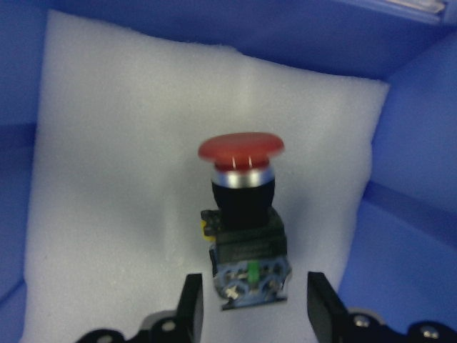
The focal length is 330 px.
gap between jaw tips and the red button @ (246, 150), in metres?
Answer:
The red button @ (246, 150) is 0.068 metres away.
